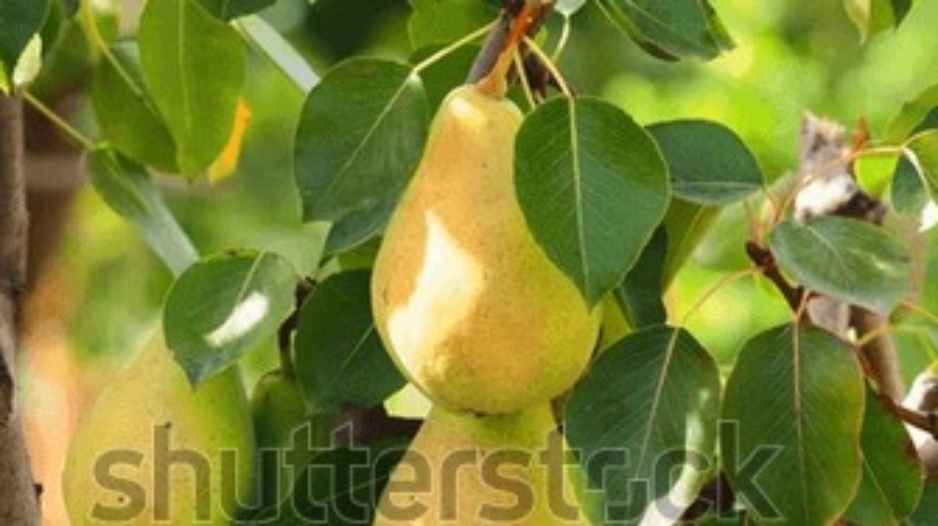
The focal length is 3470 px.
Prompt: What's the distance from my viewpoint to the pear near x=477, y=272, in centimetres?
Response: From the lens, the pear near x=477, y=272 is about 106.1 centimetres away.

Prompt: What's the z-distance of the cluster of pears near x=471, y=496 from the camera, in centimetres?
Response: The depth of the cluster of pears near x=471, y=496 is 112.9 centimetres.

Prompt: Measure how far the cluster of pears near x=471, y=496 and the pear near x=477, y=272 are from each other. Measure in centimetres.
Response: The estimated distance from the pear near x=477, y=272 to the cluster of pears near x=471, y=496 is 9.6 centimetres.

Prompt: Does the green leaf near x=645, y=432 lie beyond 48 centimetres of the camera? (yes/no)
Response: yes

